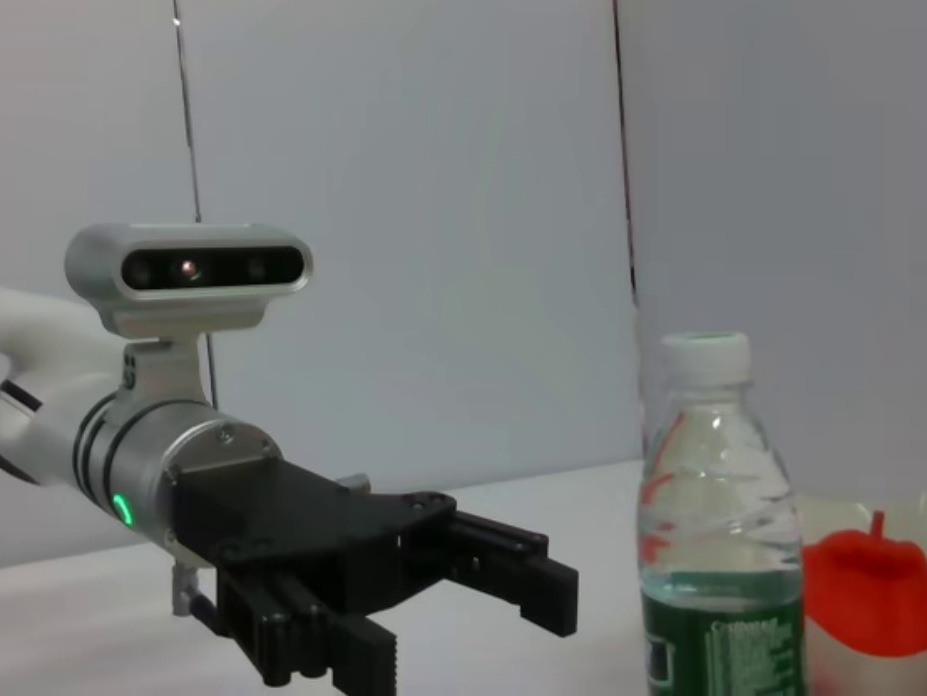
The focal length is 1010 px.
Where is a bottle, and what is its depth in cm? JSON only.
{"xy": [718, 519], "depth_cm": 36.7}
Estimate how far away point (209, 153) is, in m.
0.84
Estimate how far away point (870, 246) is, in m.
0.70
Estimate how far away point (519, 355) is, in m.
0.94
